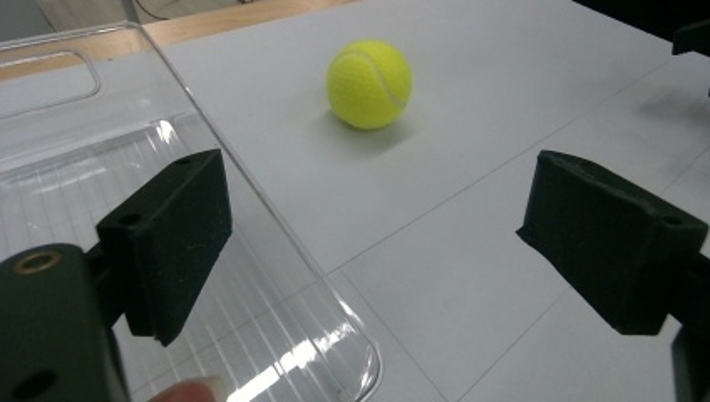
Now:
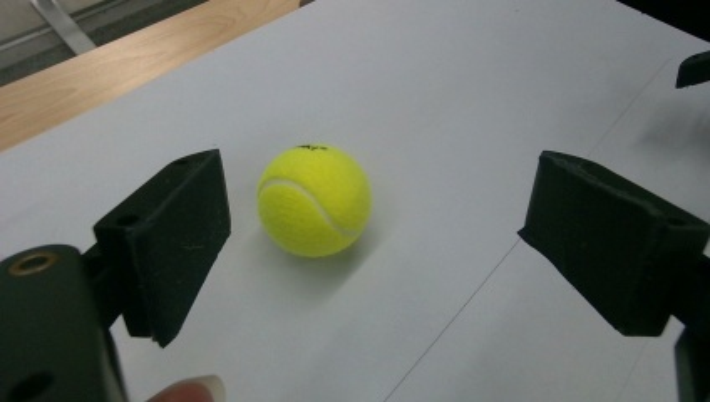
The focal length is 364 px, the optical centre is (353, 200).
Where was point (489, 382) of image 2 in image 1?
[495, 225]
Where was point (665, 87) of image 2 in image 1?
[661, 80]
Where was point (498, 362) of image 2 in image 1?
[503, 215]
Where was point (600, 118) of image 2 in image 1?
[602, 90]
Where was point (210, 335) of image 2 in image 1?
[277, 164]
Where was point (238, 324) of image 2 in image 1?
[299, 161]
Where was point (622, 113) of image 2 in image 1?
[621, 90]
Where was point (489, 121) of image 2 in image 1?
[508, 79]
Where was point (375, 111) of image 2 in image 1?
[416, 62]
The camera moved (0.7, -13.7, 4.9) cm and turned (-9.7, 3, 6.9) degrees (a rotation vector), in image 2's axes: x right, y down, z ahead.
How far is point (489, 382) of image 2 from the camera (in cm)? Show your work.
Same point in image 1: (495, 225)
Lens distortion: small
Corrected for the turn = (495, 225) rotated by (9.7, -3, -6.9) degrees = (473, 148)
Shift in y = 148 − 382 = -234 px
Pixels from centre = 148 − 200 = -52 px
Depth = (focal length × move down − pixels from centre × move ahead) ÷ shift = (364 × (-13.7) − (-52) × 4.9) ÷ (-234) = (-4986.8 − (-254.8)) ÷ (-234) = -4732 ÷ (-234) = 20.2 cm
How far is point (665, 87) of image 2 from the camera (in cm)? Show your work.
Same point in image 1: (661, 80)
Lens distortion: small
Corrected for the turn = (661, 80) rotated by (9.7, -3, -6.9) degrees = (632, -24)
Shift in y = -24 − 87 = -111 px
Pixels from centre = -24 − 200 = -224 px
Depth = (focal length × move down − pixels from centre × move ahead) ÷ shift = (364 × (-13.7) − (-224) × 4.9) ÷ (-111) = (-4986.8 − (-1097.6)) ÷ (-111) = -3889.2 ÷ (-111) = 35.0 cm
